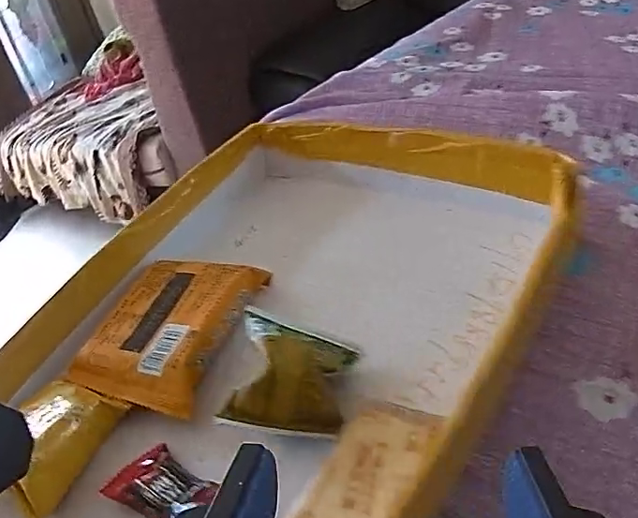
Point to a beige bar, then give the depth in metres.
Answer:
[361,491], 0.194 metres

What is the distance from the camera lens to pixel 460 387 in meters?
0.23

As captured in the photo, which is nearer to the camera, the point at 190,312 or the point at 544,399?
the point at 544,399

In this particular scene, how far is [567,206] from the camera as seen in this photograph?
0.793ft

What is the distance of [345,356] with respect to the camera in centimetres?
24.8

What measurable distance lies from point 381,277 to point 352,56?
120.2cm

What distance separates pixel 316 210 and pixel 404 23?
1.31 meters

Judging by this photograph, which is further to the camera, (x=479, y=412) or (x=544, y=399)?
(x=544, y=399)

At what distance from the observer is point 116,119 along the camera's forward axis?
190.1 cm

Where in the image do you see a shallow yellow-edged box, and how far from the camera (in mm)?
(558, 189), 249 mm

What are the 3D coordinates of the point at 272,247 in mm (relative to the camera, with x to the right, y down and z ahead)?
(-28, -7, 343)

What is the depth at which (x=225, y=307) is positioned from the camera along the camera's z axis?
0.946ft

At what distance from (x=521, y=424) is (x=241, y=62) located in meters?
1.38

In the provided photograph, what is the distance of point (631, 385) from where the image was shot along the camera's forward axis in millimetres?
206

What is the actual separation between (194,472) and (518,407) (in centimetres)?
13.9

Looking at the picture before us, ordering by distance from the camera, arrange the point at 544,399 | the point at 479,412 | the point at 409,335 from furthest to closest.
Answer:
the point at 409,335 → the point at 544,399 → the point at 479,412

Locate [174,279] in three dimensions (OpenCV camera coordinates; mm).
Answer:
(-79, 10, 308)

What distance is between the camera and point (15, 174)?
7.775ft

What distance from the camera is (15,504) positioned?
0.24m
